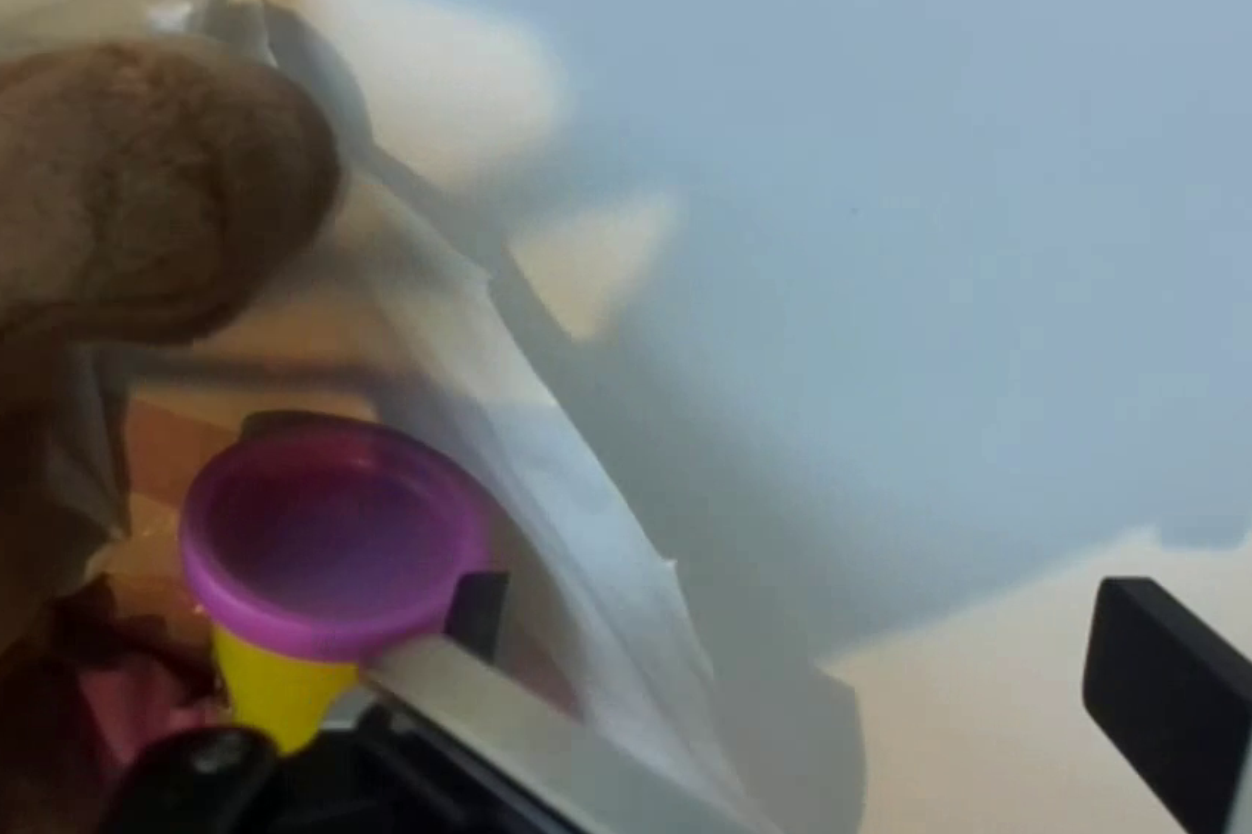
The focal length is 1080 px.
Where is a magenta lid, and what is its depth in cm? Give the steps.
Position in the image: (335, 524)
Opposite edges: (180, 538), (487, 538)
Size in pixels = 487 - 180 = 307 px
Physical size ≈ 4.9 cm
Distance = focal length × physical size / size in pixels = 1080 × 4.9 / 307 = 17.2 cm
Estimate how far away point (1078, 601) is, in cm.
21.1
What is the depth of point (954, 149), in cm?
16.9
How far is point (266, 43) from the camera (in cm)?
17.1
